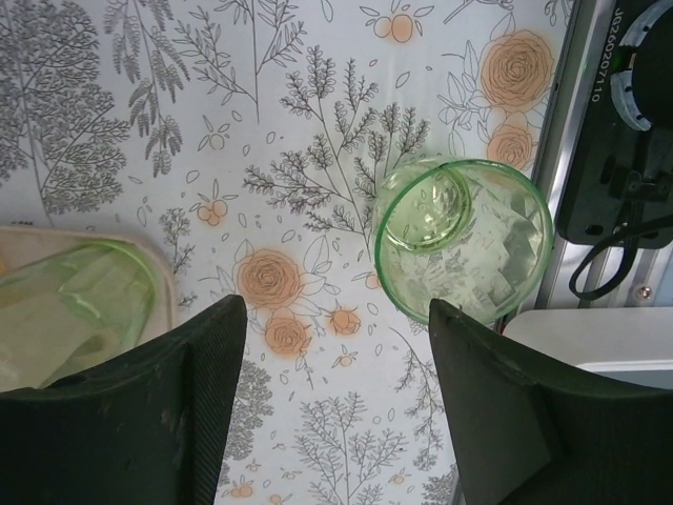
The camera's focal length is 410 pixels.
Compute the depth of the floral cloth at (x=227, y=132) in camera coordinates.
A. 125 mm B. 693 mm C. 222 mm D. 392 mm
C. 222 mm
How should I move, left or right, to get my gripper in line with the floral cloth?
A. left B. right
A. left
